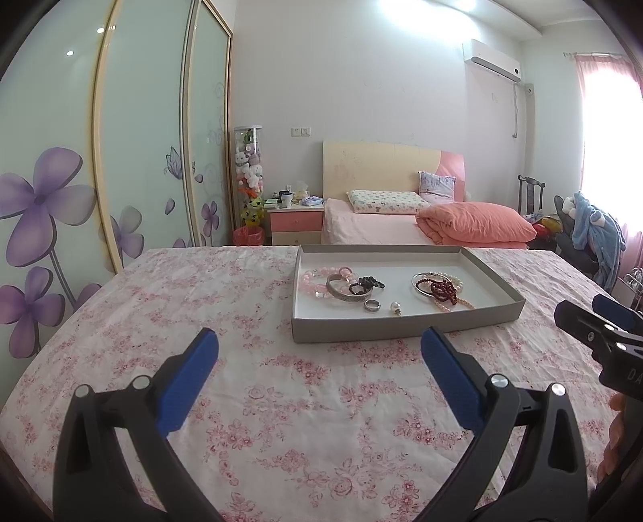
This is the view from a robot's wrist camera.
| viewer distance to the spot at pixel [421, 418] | 0.17 meters |
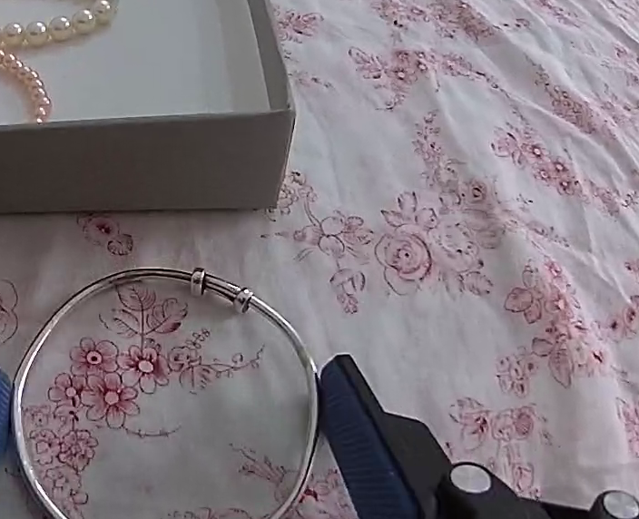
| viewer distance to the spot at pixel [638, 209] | 0.19 meters |
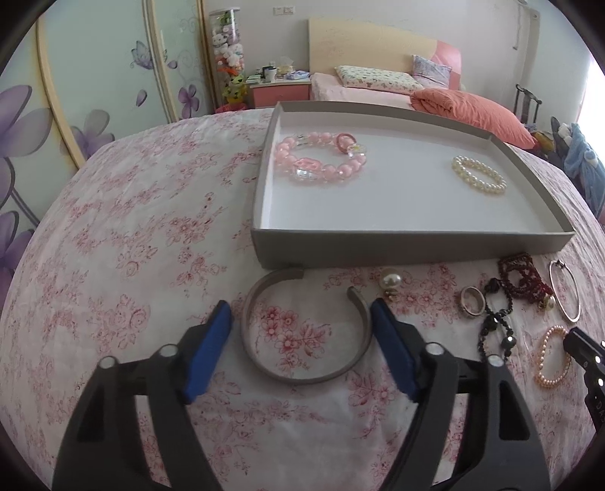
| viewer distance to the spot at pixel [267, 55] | 1.47 meters |
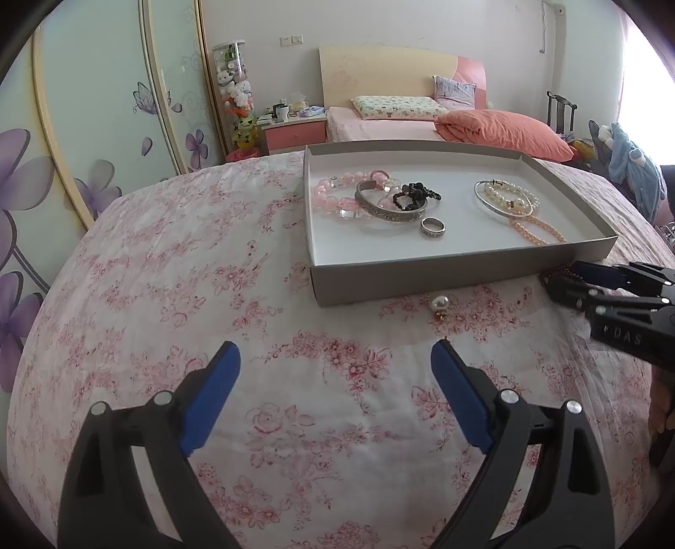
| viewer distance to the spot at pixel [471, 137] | 1.00 meters |
